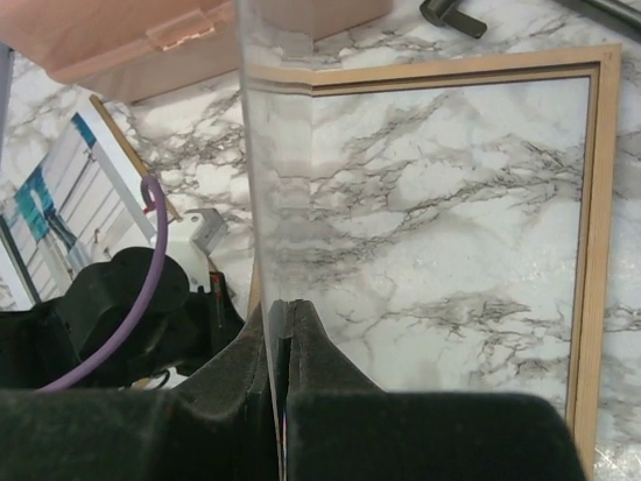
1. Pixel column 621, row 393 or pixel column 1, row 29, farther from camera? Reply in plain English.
Comparing pixel column 1, row 29 and pixel column 621, row 393, the more distant object is pixel column 1, row 29.
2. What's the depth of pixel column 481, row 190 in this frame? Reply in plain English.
Pixel column 481, row 190 has a depth from the camera of 44.4 cm.
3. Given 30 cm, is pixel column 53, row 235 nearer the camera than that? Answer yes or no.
No
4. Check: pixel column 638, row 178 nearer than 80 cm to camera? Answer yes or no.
Yes
